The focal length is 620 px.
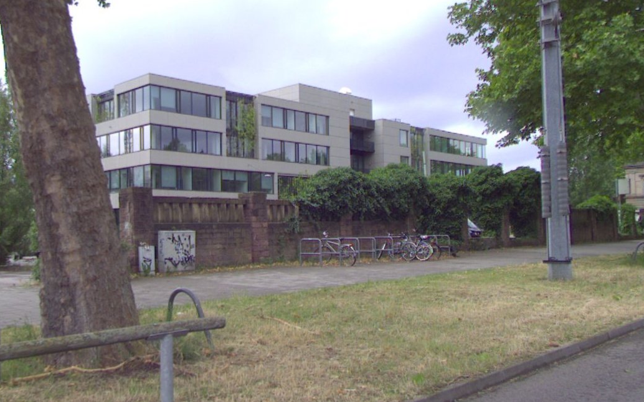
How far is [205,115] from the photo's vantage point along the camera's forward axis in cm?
6363

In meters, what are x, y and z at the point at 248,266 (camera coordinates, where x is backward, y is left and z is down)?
(-19.66, 2.36, 2.02)

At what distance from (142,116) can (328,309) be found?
52523 millimetres

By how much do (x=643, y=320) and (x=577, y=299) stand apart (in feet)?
7.07

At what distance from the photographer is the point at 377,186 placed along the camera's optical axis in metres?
25.6

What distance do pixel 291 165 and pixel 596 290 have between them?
61.5 m

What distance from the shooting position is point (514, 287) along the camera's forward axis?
13592mm

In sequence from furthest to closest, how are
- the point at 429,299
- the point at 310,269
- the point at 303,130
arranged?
the point at 303,130 > the point at 310,269 > the point at 429,299

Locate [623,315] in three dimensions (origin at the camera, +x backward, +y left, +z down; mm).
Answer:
(-9577, -4192, 1559)

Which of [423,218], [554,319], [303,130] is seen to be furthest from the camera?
[303,130]

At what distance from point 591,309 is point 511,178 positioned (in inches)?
1009

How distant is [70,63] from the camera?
558 centimetres

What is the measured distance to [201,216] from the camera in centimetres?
1897

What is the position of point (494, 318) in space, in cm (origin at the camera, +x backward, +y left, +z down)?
(-912, -236, 157)

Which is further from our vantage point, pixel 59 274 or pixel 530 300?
pixel 530 300

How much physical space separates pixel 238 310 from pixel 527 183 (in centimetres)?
3116

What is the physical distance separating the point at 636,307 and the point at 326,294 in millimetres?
5083

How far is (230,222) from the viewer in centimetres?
1964

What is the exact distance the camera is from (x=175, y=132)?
198ft

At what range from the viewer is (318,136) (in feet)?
255

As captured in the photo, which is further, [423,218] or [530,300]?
[423,218]

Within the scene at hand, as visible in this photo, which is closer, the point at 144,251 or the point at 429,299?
the point at 429,299

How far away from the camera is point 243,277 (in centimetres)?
1598
